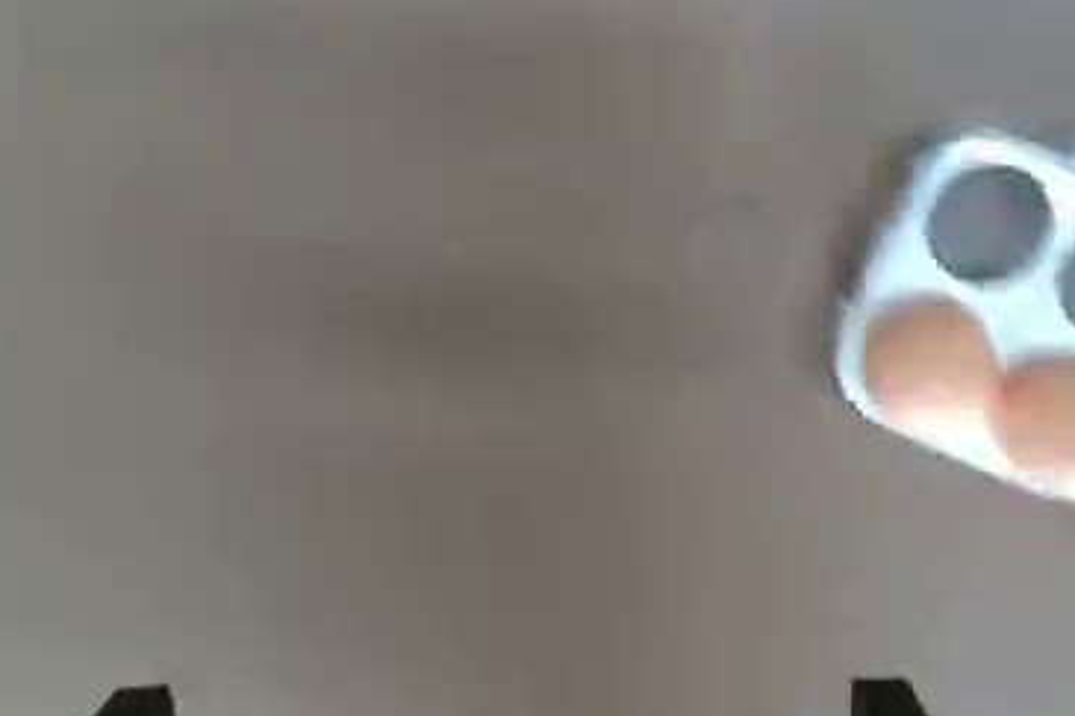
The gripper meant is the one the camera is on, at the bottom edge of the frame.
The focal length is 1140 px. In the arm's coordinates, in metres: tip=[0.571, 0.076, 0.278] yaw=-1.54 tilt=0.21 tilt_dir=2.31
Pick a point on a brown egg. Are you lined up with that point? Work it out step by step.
Brown egg: pixel (1070, 428)
Going straight down, the gripper lands at: (686, 251)
Gap right in the picture ≈ 0.127 m
Gap up in the picture ≈ -0.045 m
Picture right, in the arm's axes = (cos(yaw), sin(yaw)) = (cos(-1.54), sin(-1.54)) = (0.031, -1.000)
Picture up, in the arm's axes = (-sin(yaw), cos(yaw)) = (1.000, 0.031)
Move = gap right × picture right + gap up × picture up = 0.127 × (0.031, -1.000) + (-0.045) × (1.000, 0.031) = (-0.041, -0.128) m
Goal = tip + move = (0.571, 0.076) + (-0.041, -0.128) = (0.530, -0.052) m
Distance to move = √((-0.041)² + (-0.128)²) = 0.134 m
Lined up (within 0.02 m)? 0.134 ≥ 0.02, so no
